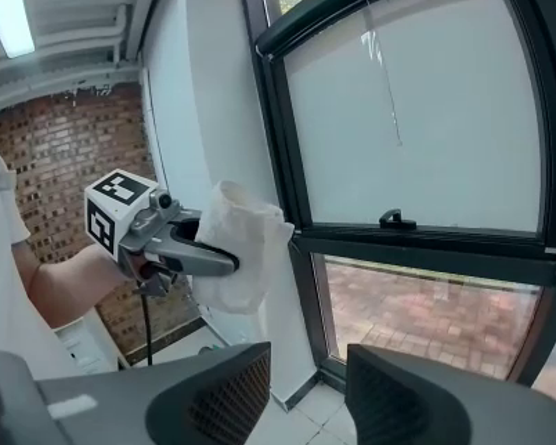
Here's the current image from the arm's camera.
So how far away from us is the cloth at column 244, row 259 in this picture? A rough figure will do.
It's roughly 199 millimeters from the lens.
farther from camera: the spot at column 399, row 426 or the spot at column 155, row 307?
It would be the spot at column 155, row 307.
